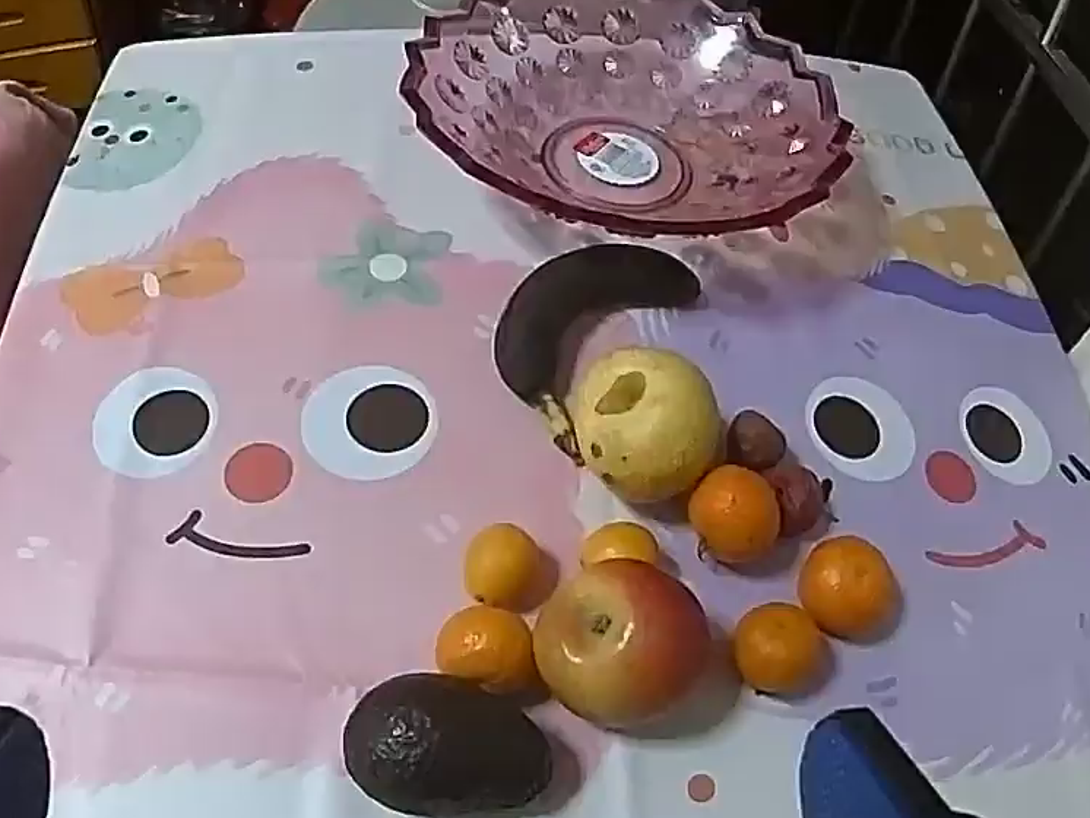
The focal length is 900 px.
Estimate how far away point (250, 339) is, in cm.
48.1
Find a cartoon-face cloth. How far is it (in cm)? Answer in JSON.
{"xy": [187, 495], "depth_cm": 43.1}
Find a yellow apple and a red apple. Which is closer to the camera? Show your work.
Yellow apple: pixel (648, 422), depth ≈ 37.8 cm
Red apple: pixel (621, 644), depth ≈ 33.0 cm
Comparison: 33.0 < 37.8
Answer: red apple
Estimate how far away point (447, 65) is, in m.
0.53
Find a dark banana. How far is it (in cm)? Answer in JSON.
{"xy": [582, 301], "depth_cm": 46.8}
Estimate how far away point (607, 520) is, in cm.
41.9
